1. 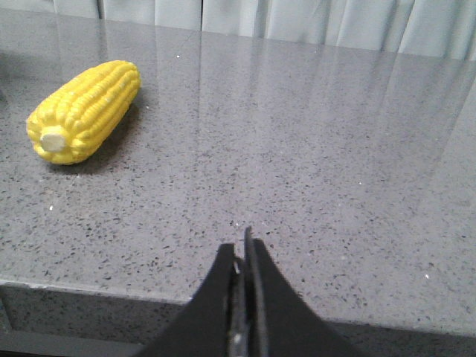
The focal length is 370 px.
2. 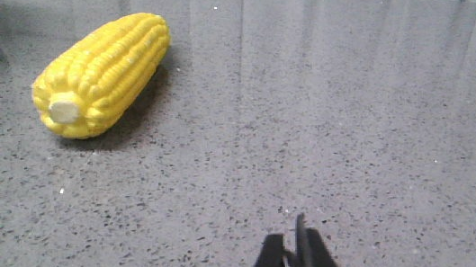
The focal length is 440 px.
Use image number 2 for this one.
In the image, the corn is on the left.
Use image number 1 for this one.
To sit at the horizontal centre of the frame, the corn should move right.
